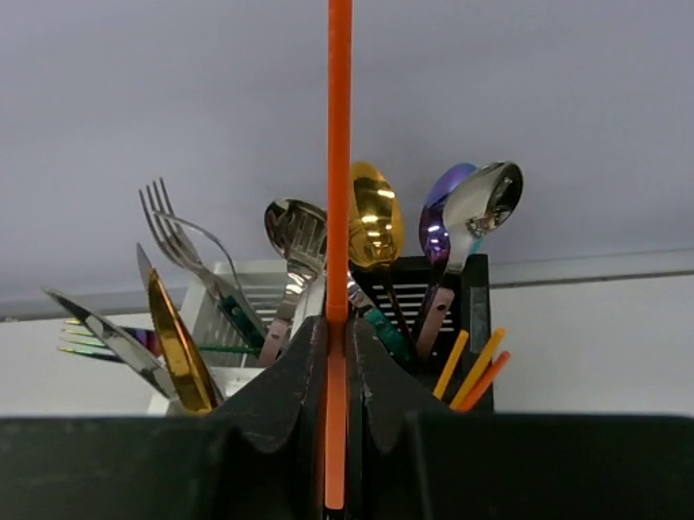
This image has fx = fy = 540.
1. From where the camera is, is the point at 19,335 the more distant one compared to the point at 189,405?
yes
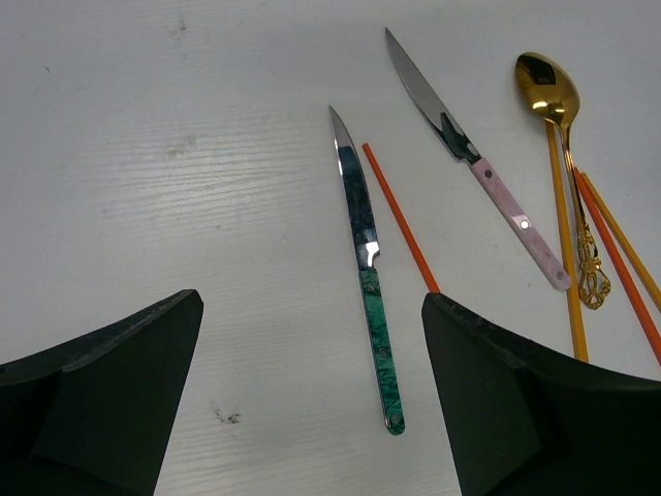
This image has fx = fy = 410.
2. From where the camera is, is the point at 639,281 the more distant one compared to the point at 30,157?
yes
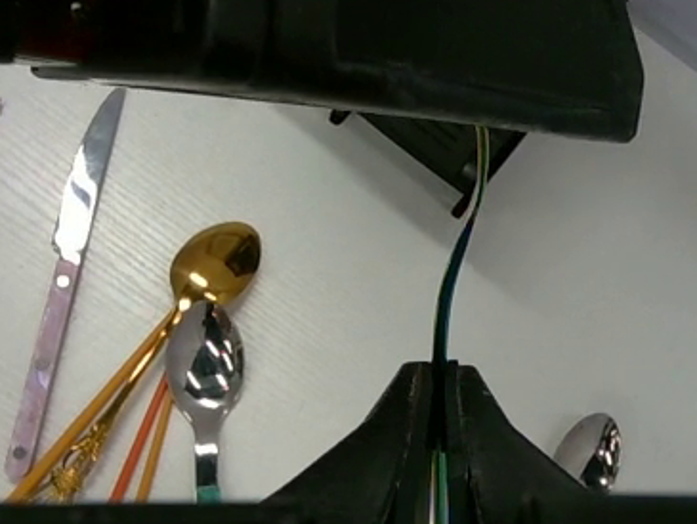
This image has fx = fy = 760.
3. From where the camera is, is the point at 581,251 the more distant one compared to the point at 466,398?
yes
